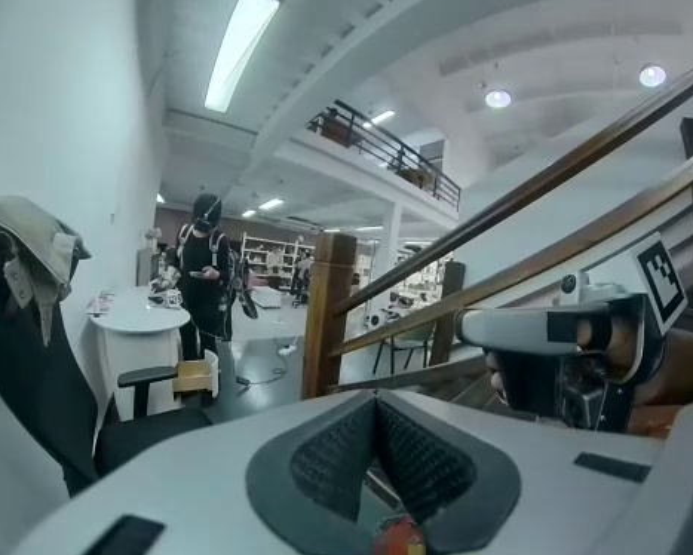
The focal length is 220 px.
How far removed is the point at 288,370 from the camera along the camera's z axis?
89.36 inches

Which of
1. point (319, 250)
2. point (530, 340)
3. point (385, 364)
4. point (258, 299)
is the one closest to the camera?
point (530, 340)

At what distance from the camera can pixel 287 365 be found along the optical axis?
2.361 meters

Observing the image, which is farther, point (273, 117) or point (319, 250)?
point (273, 117)

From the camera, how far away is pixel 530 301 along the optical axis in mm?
1477

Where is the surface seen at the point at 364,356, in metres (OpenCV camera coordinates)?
(0.222, 1.049, 2.849)

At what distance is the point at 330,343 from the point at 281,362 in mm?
1553

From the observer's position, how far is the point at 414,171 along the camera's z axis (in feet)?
14.590

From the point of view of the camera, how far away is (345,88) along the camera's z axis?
1380mm

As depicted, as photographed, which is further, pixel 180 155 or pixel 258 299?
pixel 258 299

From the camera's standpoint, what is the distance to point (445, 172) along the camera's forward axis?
481.8 centimetres

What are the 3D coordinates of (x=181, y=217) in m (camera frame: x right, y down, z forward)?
(-4.695, -1.697, 5.653)

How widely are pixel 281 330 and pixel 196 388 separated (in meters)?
2.329

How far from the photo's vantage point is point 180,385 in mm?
1135

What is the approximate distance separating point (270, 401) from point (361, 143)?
4.143m

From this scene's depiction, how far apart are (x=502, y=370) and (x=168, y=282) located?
5.906 ft

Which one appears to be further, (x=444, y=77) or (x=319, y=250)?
(x=444, y=77)

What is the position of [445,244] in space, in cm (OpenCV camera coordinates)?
(31.2, -10.8, 66.1)

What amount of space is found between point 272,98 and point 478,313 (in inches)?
102.73

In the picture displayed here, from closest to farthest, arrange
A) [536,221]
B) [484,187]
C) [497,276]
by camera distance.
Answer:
1. [497,276]
2. [536,221]
3. [484,187]

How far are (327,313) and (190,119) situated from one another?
9.205 ft

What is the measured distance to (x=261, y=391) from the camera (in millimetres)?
1816

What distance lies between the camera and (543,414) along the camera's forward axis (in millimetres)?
126
